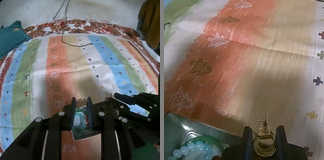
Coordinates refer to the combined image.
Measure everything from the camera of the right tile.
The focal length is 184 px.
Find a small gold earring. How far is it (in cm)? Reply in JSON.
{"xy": [263, 140], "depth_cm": 11.8}
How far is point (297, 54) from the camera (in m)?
0.31
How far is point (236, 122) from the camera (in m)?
0.24
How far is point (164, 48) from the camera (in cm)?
31.7
